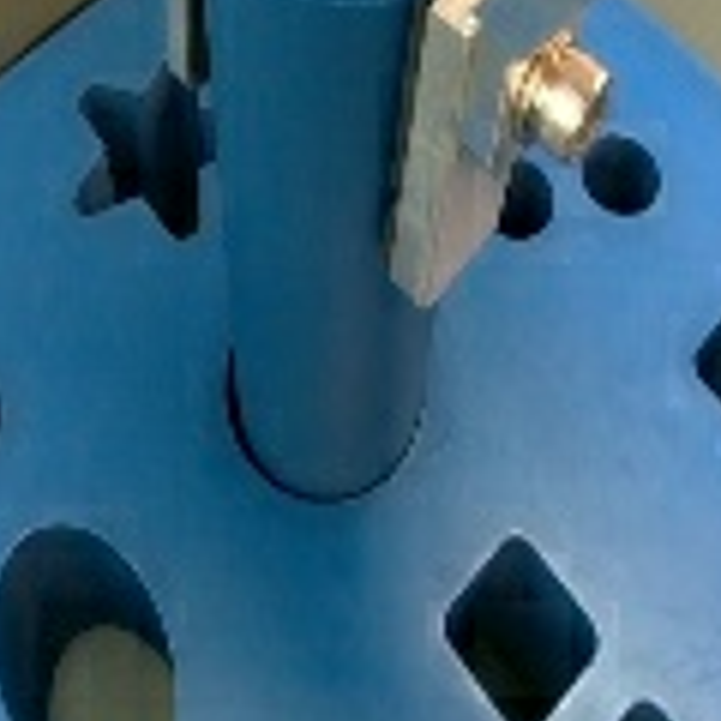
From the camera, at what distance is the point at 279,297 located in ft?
0.49

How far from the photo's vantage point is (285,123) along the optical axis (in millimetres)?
125

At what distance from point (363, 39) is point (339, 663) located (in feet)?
0.33

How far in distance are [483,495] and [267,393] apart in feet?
0.17

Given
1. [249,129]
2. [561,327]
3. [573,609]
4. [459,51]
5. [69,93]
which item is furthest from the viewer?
[69,93]

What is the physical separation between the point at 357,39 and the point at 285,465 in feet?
0.28

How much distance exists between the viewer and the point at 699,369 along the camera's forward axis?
8.79 inches

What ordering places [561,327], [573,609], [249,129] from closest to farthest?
[249,129]
[573,609]
[561,327]

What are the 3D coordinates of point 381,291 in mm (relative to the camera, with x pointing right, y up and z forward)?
(3, 8, 150)

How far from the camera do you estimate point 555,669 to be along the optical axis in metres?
0.20

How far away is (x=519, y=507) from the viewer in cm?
19.6

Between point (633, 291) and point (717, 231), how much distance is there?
0.03 m

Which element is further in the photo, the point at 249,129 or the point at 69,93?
the point at 69,93

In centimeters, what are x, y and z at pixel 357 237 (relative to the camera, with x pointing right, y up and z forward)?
(-0.1, 1.4, 14.0)

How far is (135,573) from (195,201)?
10.8cm

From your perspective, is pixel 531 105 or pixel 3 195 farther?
pixel 3 195

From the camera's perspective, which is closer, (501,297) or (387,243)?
(387,243)

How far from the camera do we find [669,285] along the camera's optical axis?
218 millimetres

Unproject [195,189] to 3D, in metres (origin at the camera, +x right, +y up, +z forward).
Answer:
(-0.048, 0.038, 0.270)

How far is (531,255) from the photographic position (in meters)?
0.22

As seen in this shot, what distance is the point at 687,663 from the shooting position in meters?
0.18

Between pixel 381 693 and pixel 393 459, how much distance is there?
35 mm

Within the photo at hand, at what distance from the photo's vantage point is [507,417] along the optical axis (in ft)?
0.67
